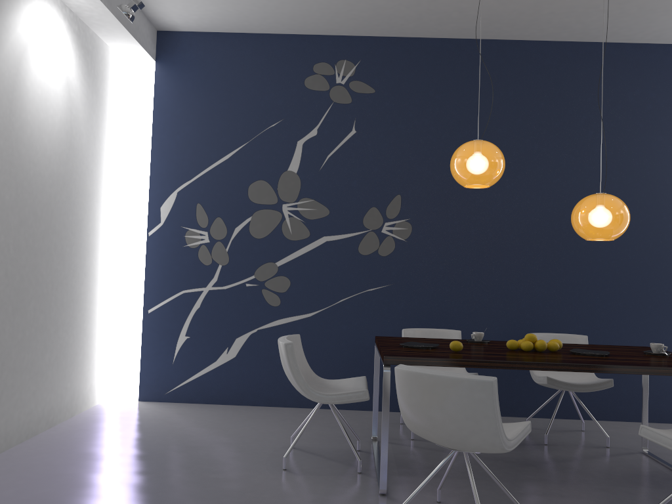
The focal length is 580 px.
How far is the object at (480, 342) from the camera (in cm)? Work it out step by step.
Edge pixels: (466, 341), (489, 342)
True size ≈ 16.8 cm
Apparent size = √((489 − 466)² + (342 − 341)²) = 23 px
Depth = focal length × true size ÷ apparent size = 580 × 16.8 ÷ 23 = 423.7 cm
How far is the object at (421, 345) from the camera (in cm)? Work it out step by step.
Edge pixels: (400, 343), (436, 347)
True size ≈ 24.1 cm
Apparent size = √((436 − 400)² + (347 − 343)²) = 36 px
Depth = focal length × true size ÷ apparent size = 580 × 24.1 ÷ 36 = 388.3 cm
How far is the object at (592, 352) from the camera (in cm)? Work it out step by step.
Edge pixels: (570, 351), (609, 354)
True size ≈ 25.2 cm
Apparent size = √((609 − 570)² + (354 − 351)²) = 39 px
Depth = focal length × true size ÷ apparent size = 580 × 25.2 ÷ 39 = 374.8 cm
